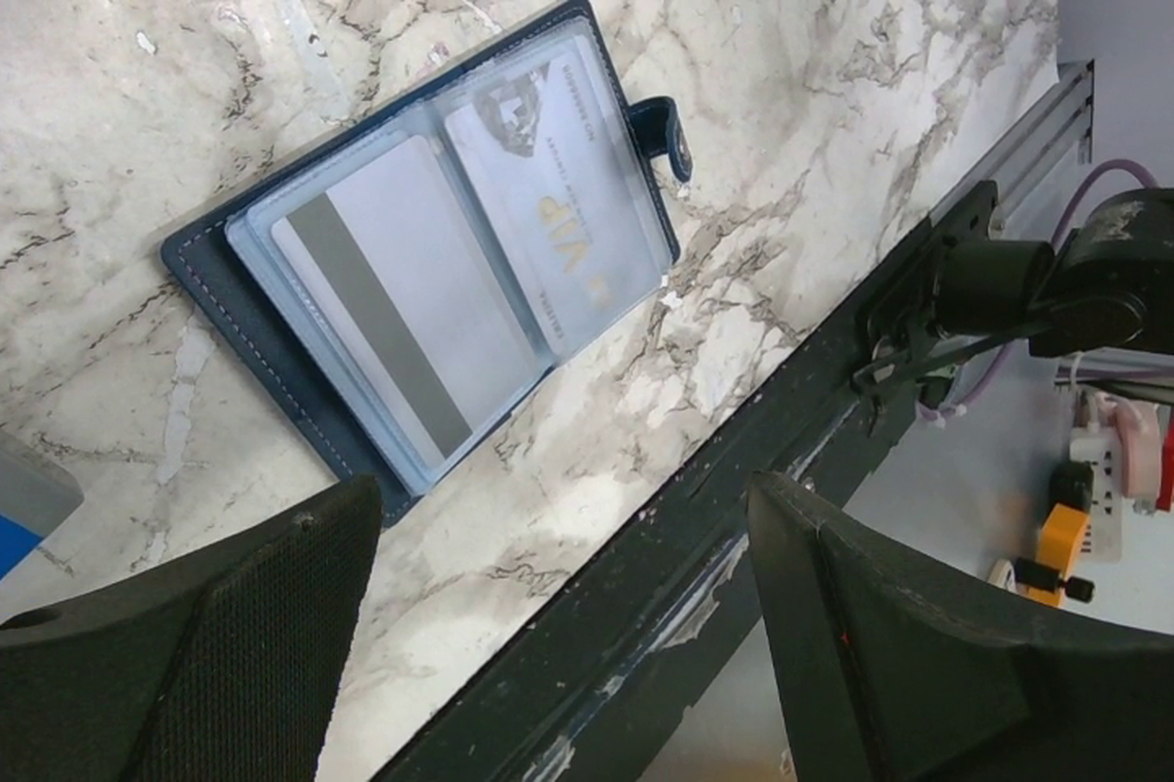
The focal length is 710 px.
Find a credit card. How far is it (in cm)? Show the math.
Position in the image: (540, 145)
Edge pixels: (510, 75), (624, 311)
Size in pixels = √((624 − 510)² + (311 − 75)²) = 262 px
Actual size ≈ 8.9 cm
Distance from the camera = focal length × actual size ÷ size in pixels = 710 × 8.9 ÷ 262 = 24.1 cm
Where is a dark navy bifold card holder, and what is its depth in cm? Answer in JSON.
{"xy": [212, 261], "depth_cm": 17.2}
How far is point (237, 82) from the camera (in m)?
0.174
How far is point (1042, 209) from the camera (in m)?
0.596
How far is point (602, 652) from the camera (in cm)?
31.4
